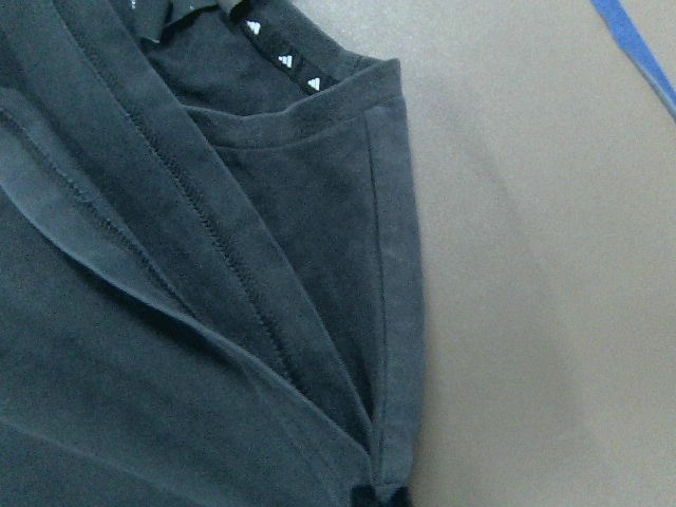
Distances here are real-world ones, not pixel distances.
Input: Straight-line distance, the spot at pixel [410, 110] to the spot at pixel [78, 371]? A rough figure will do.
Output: 171 mm
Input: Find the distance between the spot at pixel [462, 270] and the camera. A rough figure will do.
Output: 198 mm
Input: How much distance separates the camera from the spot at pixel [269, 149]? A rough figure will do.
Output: 210 mm
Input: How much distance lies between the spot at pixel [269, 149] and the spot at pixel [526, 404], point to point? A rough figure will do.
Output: 147 mm
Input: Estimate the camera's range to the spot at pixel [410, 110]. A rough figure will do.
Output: 207 mm
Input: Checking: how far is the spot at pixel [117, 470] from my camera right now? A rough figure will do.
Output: 184 mm
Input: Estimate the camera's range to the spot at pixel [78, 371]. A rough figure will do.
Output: 192 mm
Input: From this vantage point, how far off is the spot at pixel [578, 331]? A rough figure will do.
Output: 191 mm
